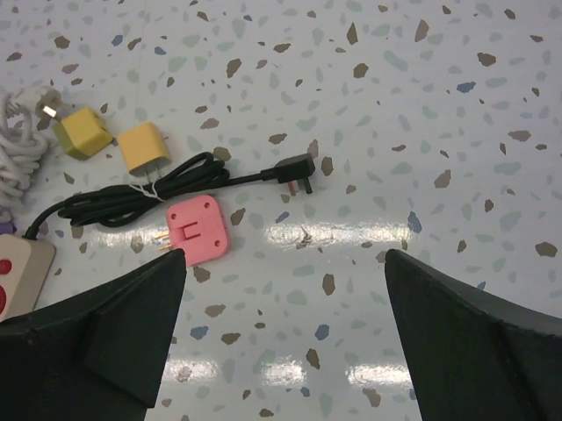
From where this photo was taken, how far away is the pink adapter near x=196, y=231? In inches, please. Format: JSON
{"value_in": 13.5}
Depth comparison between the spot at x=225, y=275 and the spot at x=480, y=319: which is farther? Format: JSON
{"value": "spot at x=225, y=275"}
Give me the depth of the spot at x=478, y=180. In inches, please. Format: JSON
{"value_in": 13.4}
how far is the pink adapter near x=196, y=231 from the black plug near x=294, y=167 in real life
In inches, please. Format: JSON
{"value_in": 4.5}
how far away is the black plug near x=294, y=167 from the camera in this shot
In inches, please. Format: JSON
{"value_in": 12.7}
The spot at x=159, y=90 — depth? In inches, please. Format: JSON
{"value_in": 15.4}
